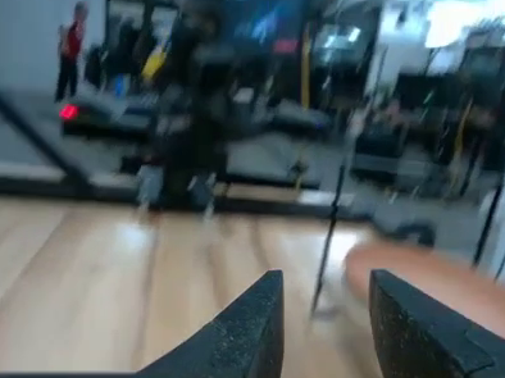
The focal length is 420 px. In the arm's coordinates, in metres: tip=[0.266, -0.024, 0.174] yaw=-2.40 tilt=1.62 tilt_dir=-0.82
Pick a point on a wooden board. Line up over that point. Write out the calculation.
Wooden board: at (36, 286)
Going straight down, the gripper lands: below the picture
Offset right in the picture: about -0.254 m
Offset up in the picture: about 0.294 m
Picture right, in the arm's axes = (cos(yaw), sin(yaw)) = (cos(-2.40), sin(-2.40)) = (-0.737, -0.675)
Picture up, in the arm's axes = (-sin(yaw), cos(yaw)) = (0.675, -0.737)
Move = offset right * picture right + offset up * picture up = -0.254 * (-0.737, -0.675) + 0.294 * (0.675, -0.737) = (0.386, -0.045) m
Goal = tip + move = (0.266, -0.024) + (0.386, -0.045) = (0.652, -0.069) m
Length of the move = sqrt(0.386^2 + (-0.045)^2) = 0.389 m
Lined up already (within 0.02 m)? 0.389 >= 0.02, so no
